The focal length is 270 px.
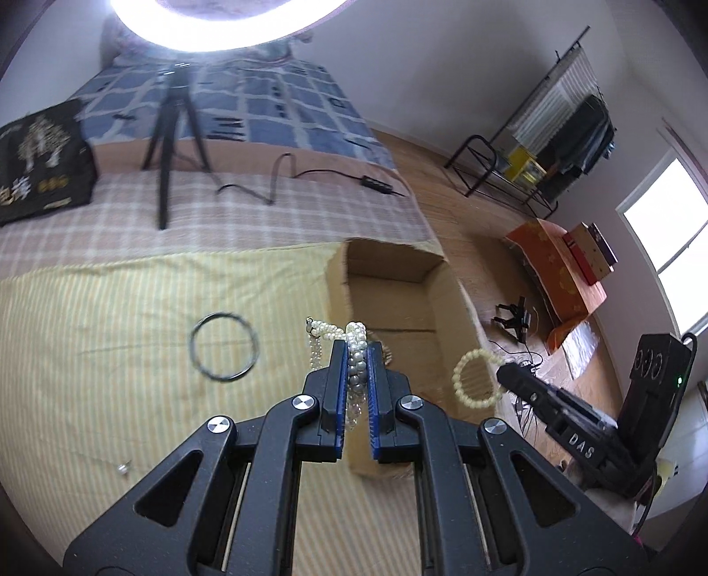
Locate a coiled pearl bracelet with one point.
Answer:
[356, 337]

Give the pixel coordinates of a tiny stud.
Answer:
[123,466]

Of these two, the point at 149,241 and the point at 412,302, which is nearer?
the point at 149,241

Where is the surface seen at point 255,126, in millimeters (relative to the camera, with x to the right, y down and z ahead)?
(-221, -339, 510)

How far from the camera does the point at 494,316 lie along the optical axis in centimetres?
107.8

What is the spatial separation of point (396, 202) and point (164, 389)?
499mm

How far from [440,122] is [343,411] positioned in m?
2.105

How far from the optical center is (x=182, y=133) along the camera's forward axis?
0.399 meters

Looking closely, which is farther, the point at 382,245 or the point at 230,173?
the point at 230,173

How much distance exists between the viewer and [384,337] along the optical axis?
332 mm

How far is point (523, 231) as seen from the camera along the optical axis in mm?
1421

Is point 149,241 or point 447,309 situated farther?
point 447,309

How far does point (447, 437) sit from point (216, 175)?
43.2 centimetres

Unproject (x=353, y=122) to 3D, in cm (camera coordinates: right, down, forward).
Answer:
(-0.4, -49.9, 76.6)

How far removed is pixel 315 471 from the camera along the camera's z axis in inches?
8.39

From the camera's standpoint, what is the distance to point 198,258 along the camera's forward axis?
0.272 metres

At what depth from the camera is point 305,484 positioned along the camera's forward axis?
0.661 feet

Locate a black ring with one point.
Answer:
(224,346)

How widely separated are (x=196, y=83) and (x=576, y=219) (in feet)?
10.586

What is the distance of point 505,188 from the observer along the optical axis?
2289 millimetres
